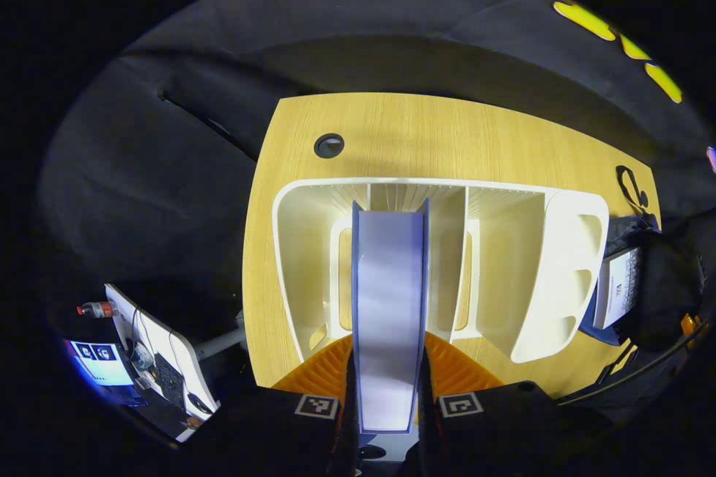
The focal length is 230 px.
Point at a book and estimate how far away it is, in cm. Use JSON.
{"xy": [388, 311], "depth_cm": 11.6}
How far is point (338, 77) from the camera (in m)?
0.344
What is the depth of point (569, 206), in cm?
18.0
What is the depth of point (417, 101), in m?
0.375
